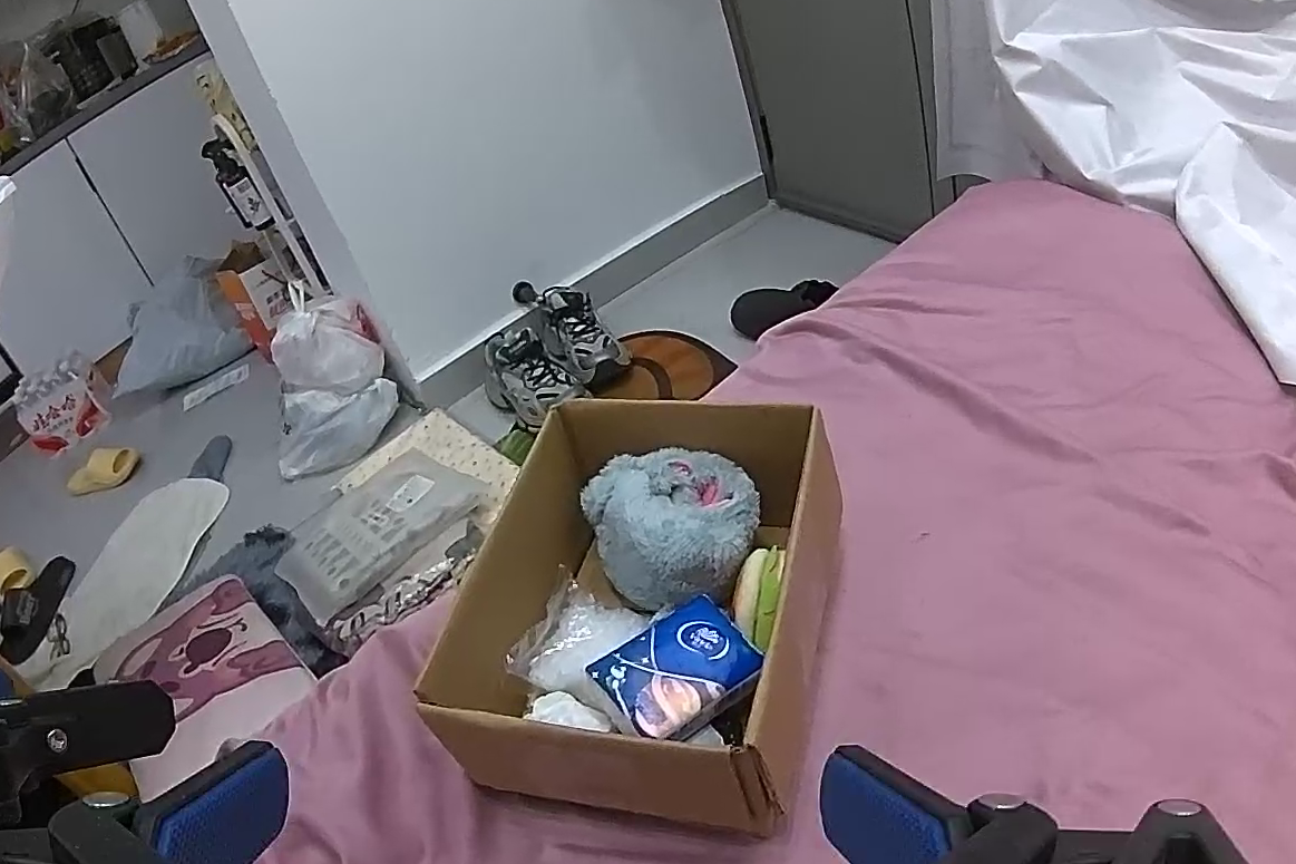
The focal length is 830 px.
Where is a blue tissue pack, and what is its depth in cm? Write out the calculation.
Position in the image: (673, 677)
Opposite edges: (622, 714), (736, 627)
Size in the image = sqrt((736 - 622)^2 + (714 - 627)^2) = 143 px
Actual size: about 6.5 cm
Depth = focal length * actual size / size in the image = 830 * 6.5 / 143 = 37.7 cm
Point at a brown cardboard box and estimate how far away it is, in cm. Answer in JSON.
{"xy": [598, 772], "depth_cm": 32.8}
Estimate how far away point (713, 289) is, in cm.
146.3
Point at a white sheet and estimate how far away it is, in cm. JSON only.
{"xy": [1119, 47], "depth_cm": 53.3}
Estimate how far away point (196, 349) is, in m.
1.810
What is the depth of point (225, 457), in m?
1.570
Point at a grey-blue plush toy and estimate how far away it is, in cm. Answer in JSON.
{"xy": [673, 515], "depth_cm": 39.5}
